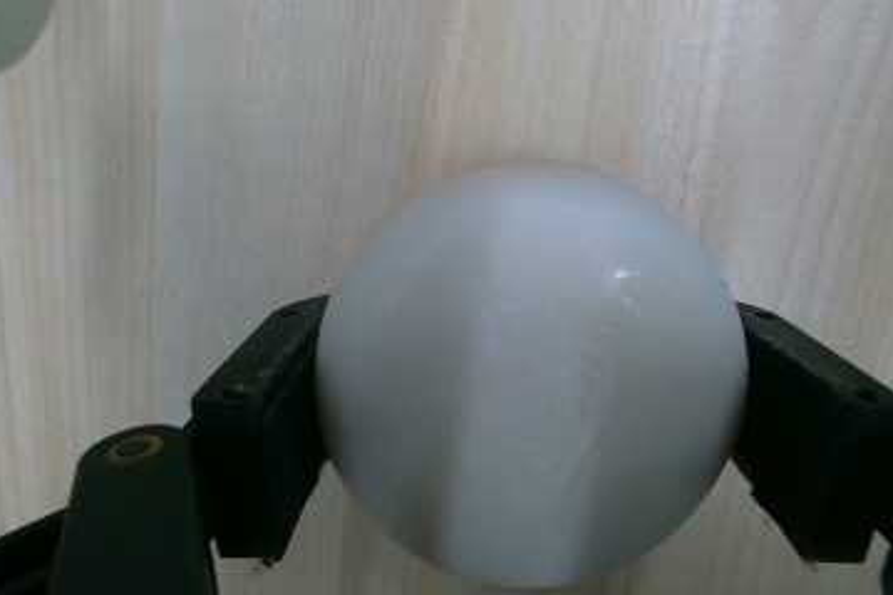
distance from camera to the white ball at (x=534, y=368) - 7 centimeters
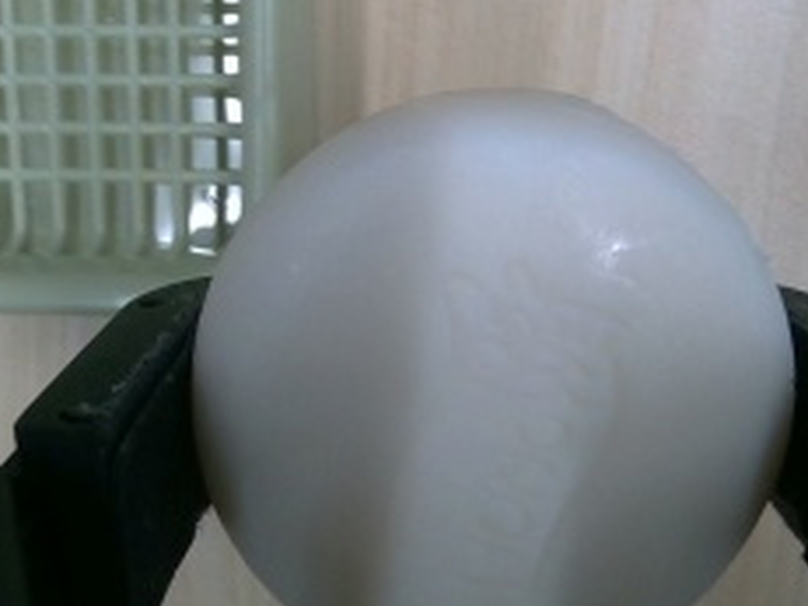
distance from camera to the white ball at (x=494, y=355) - 7 centimeters
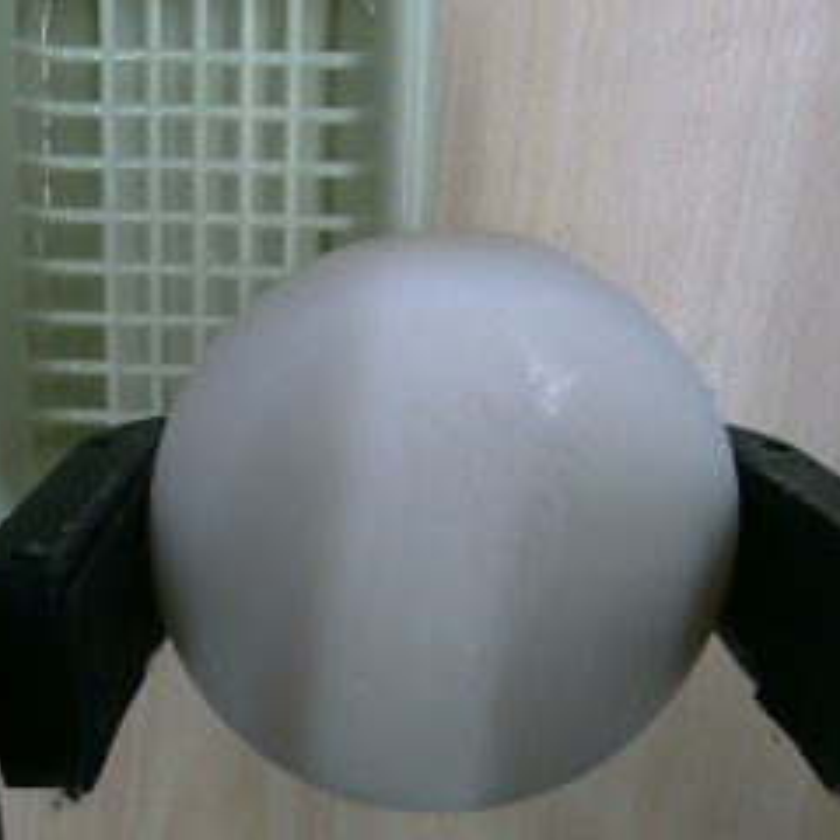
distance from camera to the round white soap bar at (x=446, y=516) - 7 centimeters
